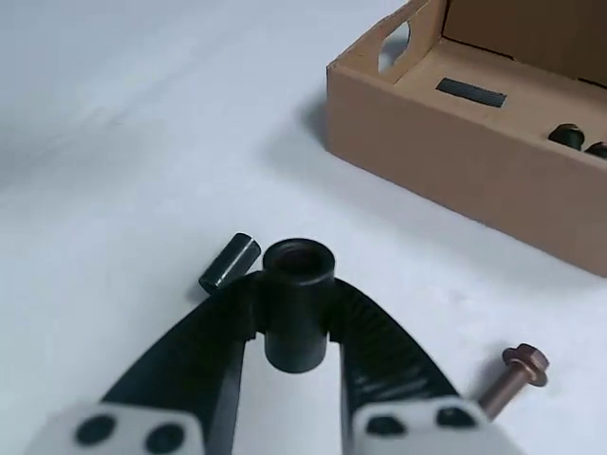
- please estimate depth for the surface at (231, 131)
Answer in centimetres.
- ~31.1 centimetres
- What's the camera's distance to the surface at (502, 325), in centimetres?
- ~21.2 centimetres
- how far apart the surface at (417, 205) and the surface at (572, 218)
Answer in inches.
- ~3.2 inches
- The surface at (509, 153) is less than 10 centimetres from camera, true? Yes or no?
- no
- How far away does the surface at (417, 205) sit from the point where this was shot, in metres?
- ~0.263 metres
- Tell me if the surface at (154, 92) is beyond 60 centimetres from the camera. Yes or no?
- no
